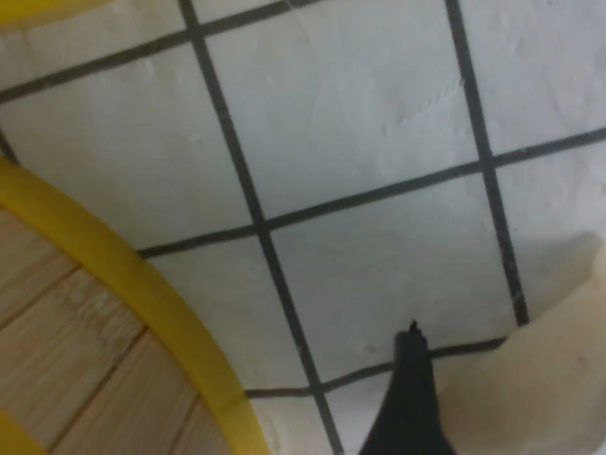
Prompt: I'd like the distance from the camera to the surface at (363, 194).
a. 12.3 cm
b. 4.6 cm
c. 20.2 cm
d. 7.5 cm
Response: a.

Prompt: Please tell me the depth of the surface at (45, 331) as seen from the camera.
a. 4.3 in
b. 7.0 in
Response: a.

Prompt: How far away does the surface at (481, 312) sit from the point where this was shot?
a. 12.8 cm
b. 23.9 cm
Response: a.

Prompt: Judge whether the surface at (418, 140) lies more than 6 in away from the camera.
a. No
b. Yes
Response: a.

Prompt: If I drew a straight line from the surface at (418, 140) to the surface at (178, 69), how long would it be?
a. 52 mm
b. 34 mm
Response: a.

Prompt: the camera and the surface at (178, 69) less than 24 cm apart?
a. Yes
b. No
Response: a.

